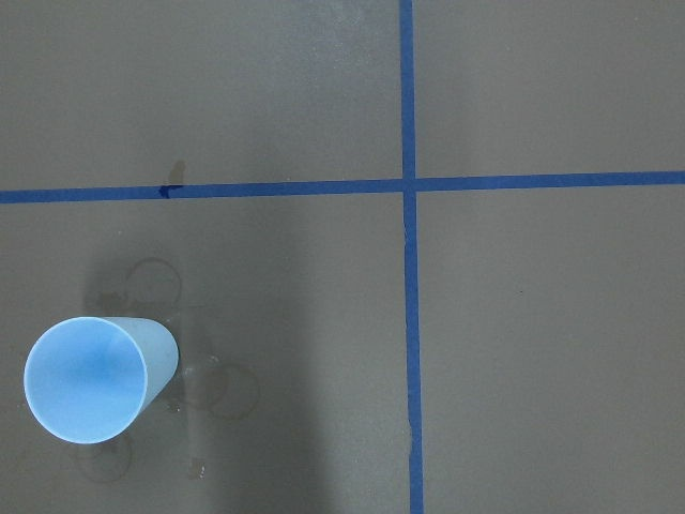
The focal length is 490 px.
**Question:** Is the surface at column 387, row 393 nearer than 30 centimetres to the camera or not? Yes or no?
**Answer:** no

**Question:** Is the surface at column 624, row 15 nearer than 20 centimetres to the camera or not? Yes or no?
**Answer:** no

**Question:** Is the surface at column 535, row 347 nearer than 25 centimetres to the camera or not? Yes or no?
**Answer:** no

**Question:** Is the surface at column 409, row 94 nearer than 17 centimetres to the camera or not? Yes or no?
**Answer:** no

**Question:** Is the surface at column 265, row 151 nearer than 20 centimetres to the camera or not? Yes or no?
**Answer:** no

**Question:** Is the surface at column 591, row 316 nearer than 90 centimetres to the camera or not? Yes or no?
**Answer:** yes

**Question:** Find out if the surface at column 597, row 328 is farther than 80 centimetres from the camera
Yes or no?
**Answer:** no

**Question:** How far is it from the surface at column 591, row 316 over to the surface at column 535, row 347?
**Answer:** about 4.8 centimetres

